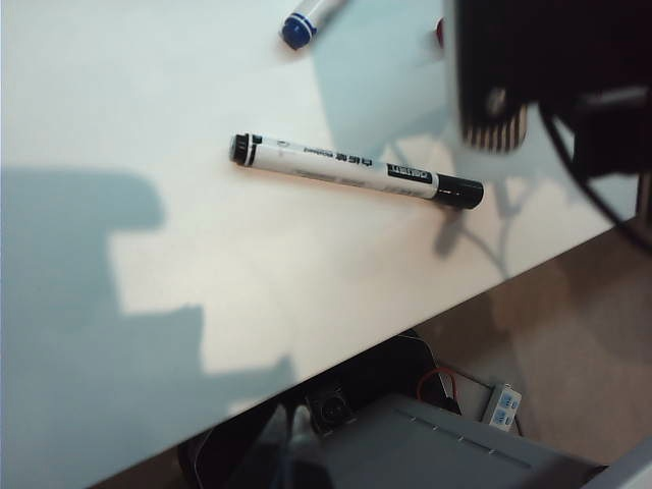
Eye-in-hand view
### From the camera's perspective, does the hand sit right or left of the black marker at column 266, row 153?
Right

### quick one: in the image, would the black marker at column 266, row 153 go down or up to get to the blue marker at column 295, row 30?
Up

